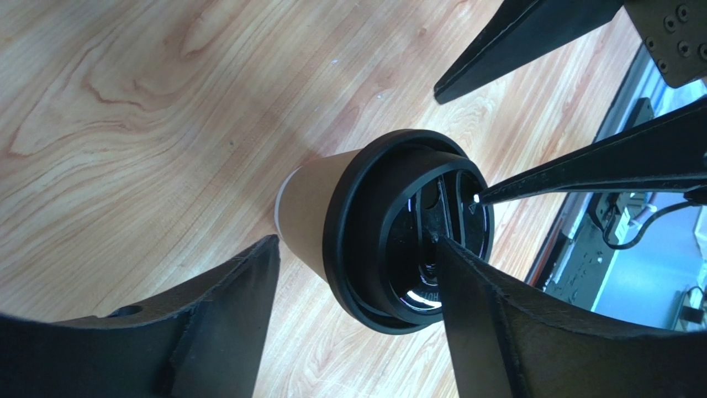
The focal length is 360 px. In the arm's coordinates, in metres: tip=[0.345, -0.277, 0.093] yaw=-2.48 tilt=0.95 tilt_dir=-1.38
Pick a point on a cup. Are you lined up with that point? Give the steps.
Cup: pixel (309, 208)
Going straight down, the gripper lands at: (356, 248)
Offset right in the image ≈ -0.011 m
Offset up in the image ≈ 0.015 m
Image right, in the arm's axes = (cos(yaw), sin(yaw)) = (cos(-2.48), sin(-2.48)) = (-0.789, -0.614)
Image up, in the arm's axes = (-sin(yaw), cos(yaw)) = (0.614, -0.789)
Move = offset right · image right + offset up · image up = -0.011 · (-0.789, -0.614) + 0.015 · (0.614, -0.789) = (0.018, -0.005) m
Target = tip + move = (0.345, -0.277) + (0.018, -0.005) = (0.363, -0.282) m
Distance to move = √(0.018² + (-0.005)²) = 0.019 m
Lined up (within 0.02 m)? 0.019 < 0.02, so yes
